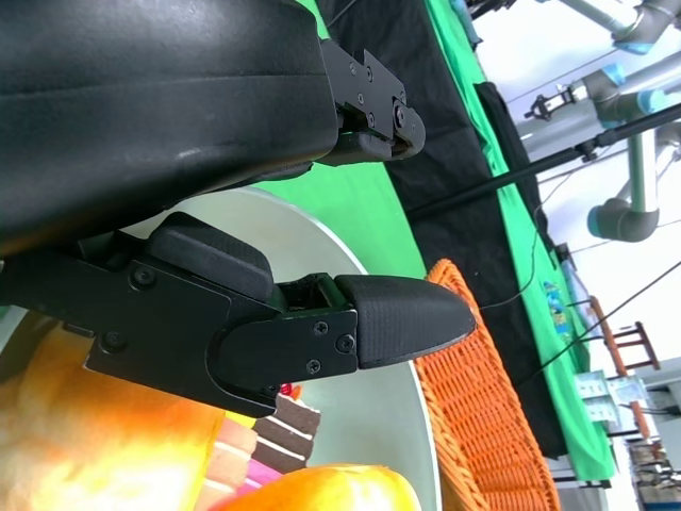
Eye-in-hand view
How far away from the viewer does point (x=417, y=25) sit? A rough figure will do. Tell me briefly. Estimated at 0.8 m.
From the camera's point of view, how much farther is point (x=565, y=92) than point (x=397, y=55)? A rough figure will do. Tell me briefly. Close to 0.4 m.
What's the camera depth reading for point (x=660, y=26)? A rough figure will do. Tell me briefly. It's roughly 1.2 m from the lens.
